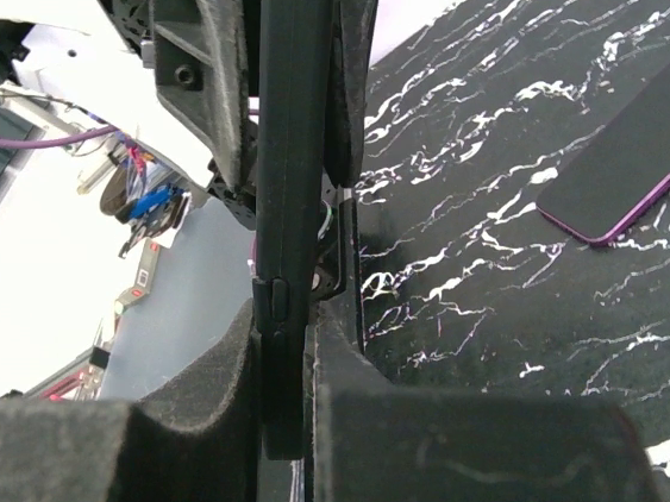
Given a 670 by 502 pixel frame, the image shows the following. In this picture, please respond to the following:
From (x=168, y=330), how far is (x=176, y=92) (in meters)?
0.599

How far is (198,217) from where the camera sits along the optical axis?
33.90 inches

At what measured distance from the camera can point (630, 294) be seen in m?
0.317

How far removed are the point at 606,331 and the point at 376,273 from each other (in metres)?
0.210

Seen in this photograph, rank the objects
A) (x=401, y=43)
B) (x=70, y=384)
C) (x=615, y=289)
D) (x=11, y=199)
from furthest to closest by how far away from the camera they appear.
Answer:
(x=11, y=199), (x=70, y=384), (x=401, y=43), (x=615, y=289)

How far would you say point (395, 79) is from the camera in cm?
65.3

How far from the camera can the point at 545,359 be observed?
0.331 meters

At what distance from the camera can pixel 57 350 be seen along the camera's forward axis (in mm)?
1018

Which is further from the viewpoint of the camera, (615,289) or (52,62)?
(52,62)

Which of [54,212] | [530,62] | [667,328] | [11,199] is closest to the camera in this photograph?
[667,328]

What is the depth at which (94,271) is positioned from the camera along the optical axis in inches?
44.26

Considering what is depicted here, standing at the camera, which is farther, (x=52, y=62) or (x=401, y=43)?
(x=401, y=43)

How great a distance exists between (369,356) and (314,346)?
13.34 inches

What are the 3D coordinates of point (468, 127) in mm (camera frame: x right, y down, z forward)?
(129, -119, 505)

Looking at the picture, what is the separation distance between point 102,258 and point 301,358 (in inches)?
45.45

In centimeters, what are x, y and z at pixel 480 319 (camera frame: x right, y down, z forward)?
(10.5, 5.0, 38.0)

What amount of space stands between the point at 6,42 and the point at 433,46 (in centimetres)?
45.5

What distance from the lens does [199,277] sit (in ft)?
2.427

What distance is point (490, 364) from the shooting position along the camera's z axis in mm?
355

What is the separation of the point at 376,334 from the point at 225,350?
350 mm

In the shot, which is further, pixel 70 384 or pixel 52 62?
pixel 70 384

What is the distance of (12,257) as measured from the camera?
185.8 centimetres

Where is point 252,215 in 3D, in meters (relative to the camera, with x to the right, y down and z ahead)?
(-0.081, -0.034, 0.504)
